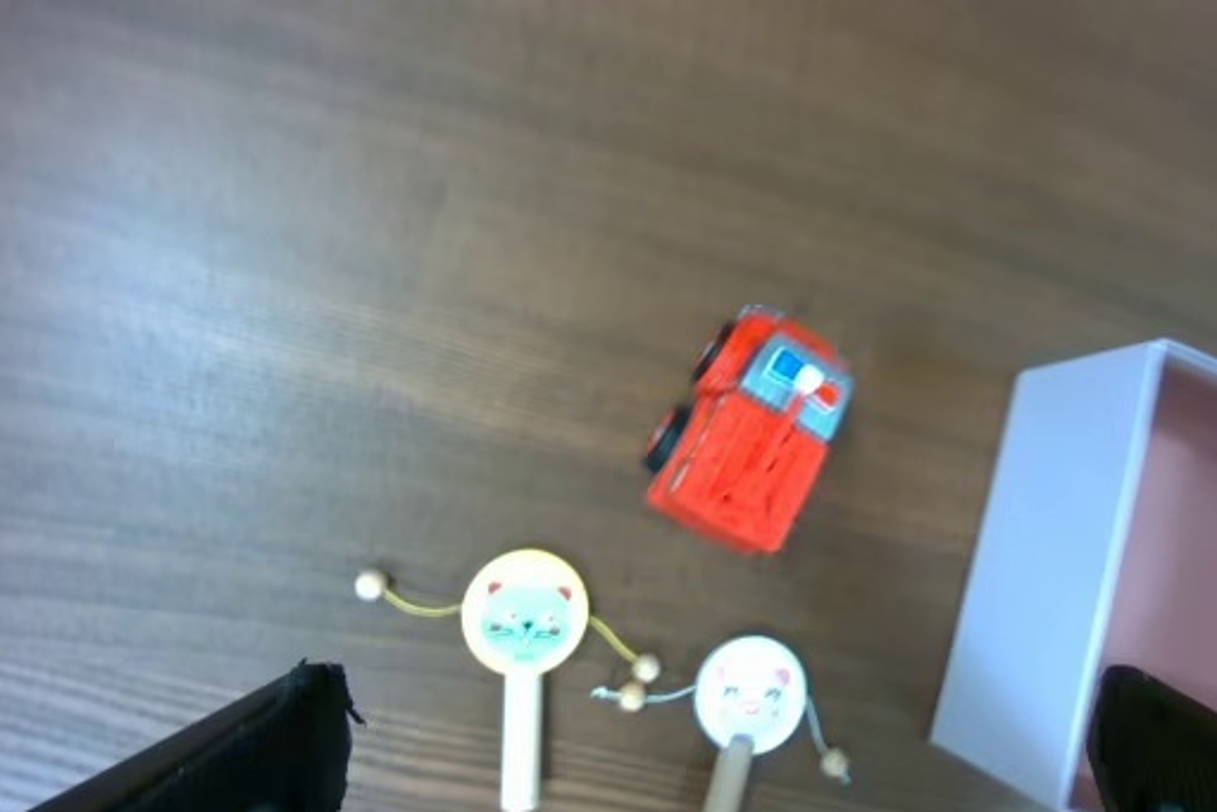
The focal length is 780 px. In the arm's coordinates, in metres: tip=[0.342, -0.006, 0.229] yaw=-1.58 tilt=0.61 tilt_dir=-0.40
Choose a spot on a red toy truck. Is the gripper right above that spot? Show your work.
Red toy truck: at (737, 451)
Where the gripper would land: (573, 562)
Gap right in the image ≈ 0.053 m
Gap up in the image ≈ 0.045 m
Image right, in the arm's axes = (cos(yaw), sin(yaw)) = (cos(-1.58), sin(-1.58)) = (-0.009, -1.000)
Image up, in the arm's axes = (-sin(yaw), cos(yaw)) = (1.000, -0.009)
Move = gap right × image right + gap up × image up = 0.053 × (-0.009, -1.000) + 0.045 × (1.000, -0.009) = (0.045, -0.053) m
New position = tip + move = (0.342, -0.006) + (0.045, -0.053) = (0.387, -0.059) m
Length of the move = √(0.045² + (-0.053)²) = 0.070 m
Lined up (within 0.02 m)? 0.070 ≥ 0.02, so no
